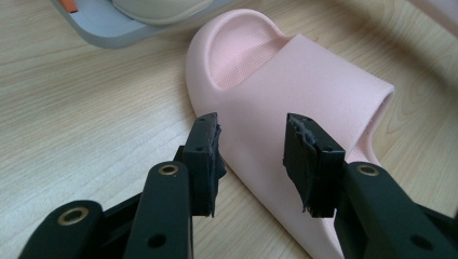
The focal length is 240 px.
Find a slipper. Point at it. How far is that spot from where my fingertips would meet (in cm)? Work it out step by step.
Where the fingertips would meet: at (249, 133), depth ≈ 11.2 cm
Slipper: at (263, 75), depth ≈ 14.8 cm
Forward = object depth − fingertip depth = 14.8 − 11.2 = 3.6 cm
Right of the fingertips ≈ 1.2 cm
Down from the fingertips ≈ -3.6 cm
Total distance = √(forward² + right² + down²) = √(3.6² + 1.2² + (-3.6)²) = 5.2 cm
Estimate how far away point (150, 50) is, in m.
0.190
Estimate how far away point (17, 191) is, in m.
0.127
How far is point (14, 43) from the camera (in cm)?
15.6
